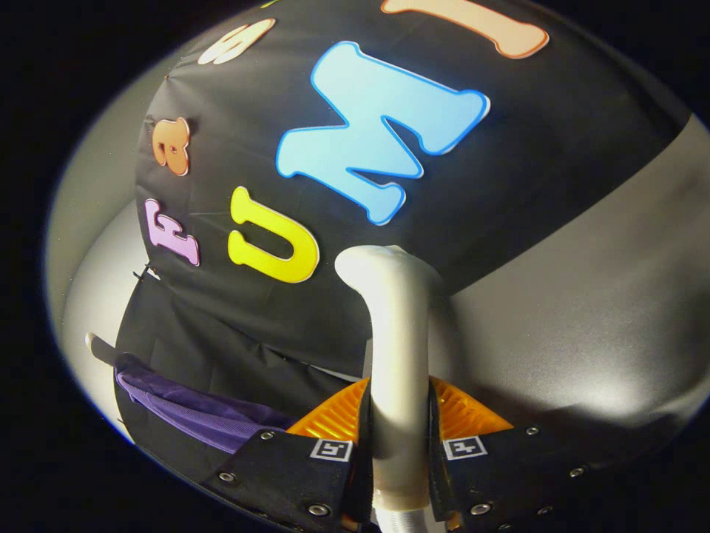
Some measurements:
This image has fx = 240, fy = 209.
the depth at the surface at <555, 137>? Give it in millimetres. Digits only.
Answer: 228
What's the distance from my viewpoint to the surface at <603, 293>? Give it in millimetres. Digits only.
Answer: 80
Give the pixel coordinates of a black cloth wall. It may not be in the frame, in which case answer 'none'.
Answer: <544, 148>
